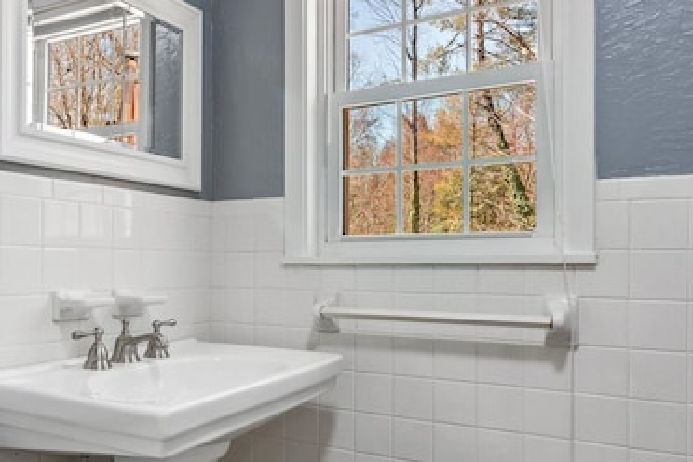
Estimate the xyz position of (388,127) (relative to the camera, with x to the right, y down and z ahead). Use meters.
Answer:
(0.11, -0.29, 1.80)

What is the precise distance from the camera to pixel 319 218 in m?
1.82

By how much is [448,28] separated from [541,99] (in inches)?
13.9

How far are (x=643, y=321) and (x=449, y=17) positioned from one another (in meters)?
0.93

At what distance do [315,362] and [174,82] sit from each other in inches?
36.9

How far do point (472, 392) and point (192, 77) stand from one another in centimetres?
121

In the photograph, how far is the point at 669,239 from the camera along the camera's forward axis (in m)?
1.40

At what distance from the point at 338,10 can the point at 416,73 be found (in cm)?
33

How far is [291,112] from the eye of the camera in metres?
1.81

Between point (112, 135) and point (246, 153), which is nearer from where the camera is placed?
point (112, 135)

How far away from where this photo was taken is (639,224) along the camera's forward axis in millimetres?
1421

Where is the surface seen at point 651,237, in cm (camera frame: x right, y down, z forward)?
(66, 2, 141)

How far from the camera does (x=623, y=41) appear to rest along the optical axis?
1.47 meters

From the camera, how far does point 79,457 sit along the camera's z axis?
139 cm

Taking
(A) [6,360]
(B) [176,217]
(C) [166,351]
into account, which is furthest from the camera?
(B) [176,217]

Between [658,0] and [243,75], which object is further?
[243,75]

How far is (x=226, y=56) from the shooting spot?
6.34 feet

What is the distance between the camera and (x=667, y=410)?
54.1 inches

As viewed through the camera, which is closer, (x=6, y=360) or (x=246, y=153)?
(x=6, y=360)

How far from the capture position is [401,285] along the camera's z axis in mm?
1638

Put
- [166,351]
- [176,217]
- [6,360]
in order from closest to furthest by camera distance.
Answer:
[6,360]
[166,351]
[176,217]

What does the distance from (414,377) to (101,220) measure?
91 cm

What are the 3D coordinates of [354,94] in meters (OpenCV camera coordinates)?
(0.02, -0.40, 1.83)
